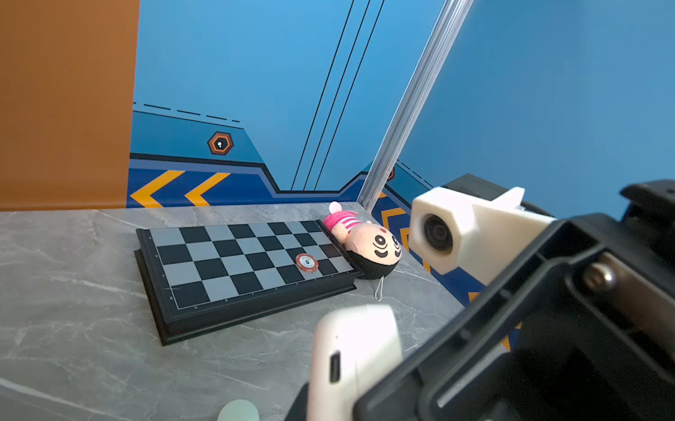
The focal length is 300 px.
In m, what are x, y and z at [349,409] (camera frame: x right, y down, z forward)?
(0.003, 0.042, 0.066)

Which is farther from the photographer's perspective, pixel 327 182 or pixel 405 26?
pixel 327 182

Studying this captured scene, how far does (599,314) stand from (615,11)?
727 mm

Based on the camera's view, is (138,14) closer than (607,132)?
Yes

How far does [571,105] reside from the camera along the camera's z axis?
57.2 cm

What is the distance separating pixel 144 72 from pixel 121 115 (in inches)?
2.70

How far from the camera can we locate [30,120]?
16.77 inches

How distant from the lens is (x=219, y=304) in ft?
1.274

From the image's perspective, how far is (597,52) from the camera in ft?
1.773

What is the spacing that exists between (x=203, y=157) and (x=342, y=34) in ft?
1.141

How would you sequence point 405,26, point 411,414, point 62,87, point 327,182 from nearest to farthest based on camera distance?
1. point 411,414
2. point 62,87
3. point 405,26
4. point 327,182

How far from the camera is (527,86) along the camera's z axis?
628 mm

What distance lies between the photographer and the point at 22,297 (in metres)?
0.354

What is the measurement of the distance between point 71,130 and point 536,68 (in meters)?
0.813

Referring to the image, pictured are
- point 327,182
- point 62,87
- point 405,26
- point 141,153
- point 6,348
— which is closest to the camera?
point 6,348

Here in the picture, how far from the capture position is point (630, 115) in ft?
1.664

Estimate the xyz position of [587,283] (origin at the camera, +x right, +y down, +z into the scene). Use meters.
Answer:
(0.065, 0.018, 0.072)

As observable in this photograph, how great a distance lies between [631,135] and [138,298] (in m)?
0.816

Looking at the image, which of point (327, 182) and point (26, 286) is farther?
point (327, 182)

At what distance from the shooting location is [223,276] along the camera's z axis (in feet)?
1.410

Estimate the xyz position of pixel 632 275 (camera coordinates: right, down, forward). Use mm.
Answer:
(69, 14, 65)

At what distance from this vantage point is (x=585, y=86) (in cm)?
55.5

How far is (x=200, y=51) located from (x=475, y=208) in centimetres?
50.1
